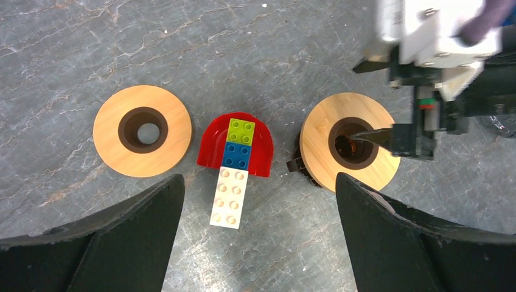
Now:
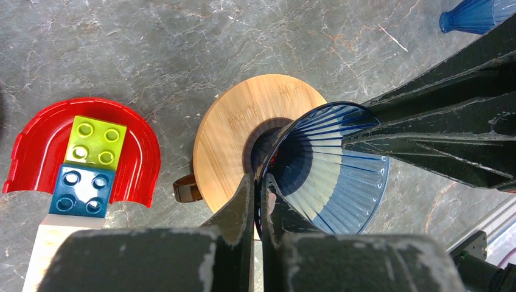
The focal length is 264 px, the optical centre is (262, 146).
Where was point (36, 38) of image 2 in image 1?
[207, 89]
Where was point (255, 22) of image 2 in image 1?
[323, 61]
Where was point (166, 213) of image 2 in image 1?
[277, 189]
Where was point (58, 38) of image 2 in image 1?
[217, 87]
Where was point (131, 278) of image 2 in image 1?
on the gripper
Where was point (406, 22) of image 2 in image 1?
hidden
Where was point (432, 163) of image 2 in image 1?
moved
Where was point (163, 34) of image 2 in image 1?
[268, 77]
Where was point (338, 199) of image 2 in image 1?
hidden
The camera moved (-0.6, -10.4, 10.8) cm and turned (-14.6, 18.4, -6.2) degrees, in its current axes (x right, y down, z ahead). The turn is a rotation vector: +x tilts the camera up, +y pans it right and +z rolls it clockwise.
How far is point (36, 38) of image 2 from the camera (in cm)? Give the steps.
In image 1: (207, 89)
Lens distortion: small
With the camera's turn undone = (207, 89) rotated by (14.6, -18.4, 6.2) degrees = (109, -14)
Shift in x = 109 − 36 = 73 px
Pixels from centre = 109 − 262 = -153 px
Depth = (focal length × move right − pixels from centre × move ahead) ÷ shift = (264 × (-0.6) − (-153) × 10.8) ÷ 73 = (-158.4 − (-1652.4)) ÷ 73 = 1494 ÷ 73 = 20.5 cm
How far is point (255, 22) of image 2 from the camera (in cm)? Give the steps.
In image 1: (323, 61)
Lens distortion: small
With the camera's turn undone = (323, 61) rotated by (14.6, -18.4, 6.2) degrees = (252, -15)
Shift in y = -15 − 22 = -37 px
Pixels from centre = -15 − 146 = -161 px
Depth = (focal length × move down − pixels from centre × move ahead) ÷ shift = (264 × (-10.4) − (-161) × 10.8) ÷ (-37) = (-2745.6 − (-1738.8)) ÷ (-37) = -1006.8 ÷ (-37) = 27.2 cm
